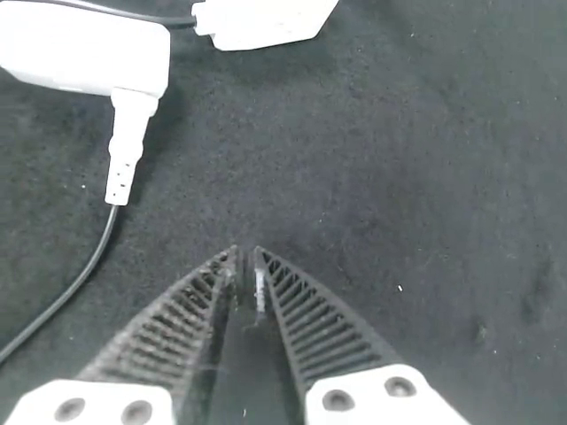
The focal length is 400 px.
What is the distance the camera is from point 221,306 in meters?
0.113

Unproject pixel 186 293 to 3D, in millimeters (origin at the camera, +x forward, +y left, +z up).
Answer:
(109, 25, -23)

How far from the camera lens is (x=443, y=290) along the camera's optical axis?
19.0 cm

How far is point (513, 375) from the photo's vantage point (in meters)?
0.199

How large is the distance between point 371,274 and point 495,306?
0.240ft

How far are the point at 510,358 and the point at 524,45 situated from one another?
172 mm

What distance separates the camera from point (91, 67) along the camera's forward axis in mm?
119

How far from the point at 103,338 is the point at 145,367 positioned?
0.060 m

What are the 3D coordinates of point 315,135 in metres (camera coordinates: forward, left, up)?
(0.175, -0.016, 0.031)

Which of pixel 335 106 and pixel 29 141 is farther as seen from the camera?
pixel 335 106

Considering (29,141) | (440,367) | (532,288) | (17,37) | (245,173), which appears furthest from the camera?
(532,288)

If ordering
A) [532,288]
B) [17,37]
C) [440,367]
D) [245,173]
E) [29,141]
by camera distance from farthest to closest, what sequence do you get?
[532,288] > [440,367] > [245,173] > [29,141] > [17,37]

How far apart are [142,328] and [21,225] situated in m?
0.067

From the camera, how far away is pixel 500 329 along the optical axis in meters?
0.199

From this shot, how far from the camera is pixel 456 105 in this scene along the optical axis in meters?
0.206

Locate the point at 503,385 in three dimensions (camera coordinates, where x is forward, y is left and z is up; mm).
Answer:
(196, -109, -87)

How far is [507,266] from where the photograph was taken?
20.6cm

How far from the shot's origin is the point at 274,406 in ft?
0.505

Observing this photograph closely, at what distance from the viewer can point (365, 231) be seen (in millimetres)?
178

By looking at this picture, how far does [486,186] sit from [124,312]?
7.08 inches

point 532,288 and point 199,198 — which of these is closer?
point 199,198

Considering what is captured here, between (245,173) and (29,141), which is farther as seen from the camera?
(245,173)

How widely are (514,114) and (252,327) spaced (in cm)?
18.3
